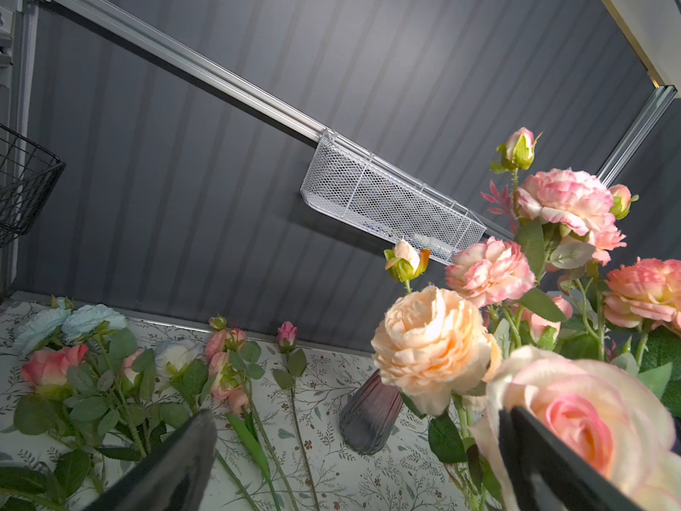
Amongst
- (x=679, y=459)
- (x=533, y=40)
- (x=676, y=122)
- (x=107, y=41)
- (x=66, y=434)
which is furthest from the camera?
(x=676, y=122)

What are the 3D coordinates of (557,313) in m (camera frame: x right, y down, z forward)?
(0.165, 0.041, 0.211)

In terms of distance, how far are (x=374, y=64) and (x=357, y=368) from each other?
0.651 m

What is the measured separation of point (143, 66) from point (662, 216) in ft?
3.646

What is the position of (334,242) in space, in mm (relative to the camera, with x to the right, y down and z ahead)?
(-10, -28, 689)

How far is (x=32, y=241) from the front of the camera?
21.50 inches

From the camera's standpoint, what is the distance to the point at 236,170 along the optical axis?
0.569 m

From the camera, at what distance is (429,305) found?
169 millimetres

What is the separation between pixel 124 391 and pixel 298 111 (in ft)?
1.638

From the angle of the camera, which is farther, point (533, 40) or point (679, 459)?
point (533, 40)

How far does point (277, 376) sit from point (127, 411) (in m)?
0.259

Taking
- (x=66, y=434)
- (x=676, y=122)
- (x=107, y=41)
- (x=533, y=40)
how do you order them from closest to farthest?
(x=66, y=434) < (x=107, y=41) < (x=533, y=40) < (x=676, y=122)

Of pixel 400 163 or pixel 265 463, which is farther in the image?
pixel 400 163

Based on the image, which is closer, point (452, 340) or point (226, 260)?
point (452, 340)

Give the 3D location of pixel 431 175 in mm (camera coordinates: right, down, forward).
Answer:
(213, -173, 664)

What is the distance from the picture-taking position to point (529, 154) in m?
0.211

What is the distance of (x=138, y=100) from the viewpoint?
489 mm

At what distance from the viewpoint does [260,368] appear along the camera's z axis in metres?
0.584

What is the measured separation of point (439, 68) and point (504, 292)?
51.6 cm

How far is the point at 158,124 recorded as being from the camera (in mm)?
510

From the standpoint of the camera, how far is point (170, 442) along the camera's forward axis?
0.258 ft

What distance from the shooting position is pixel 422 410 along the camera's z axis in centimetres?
16.3

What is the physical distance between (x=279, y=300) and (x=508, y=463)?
667 millimetres
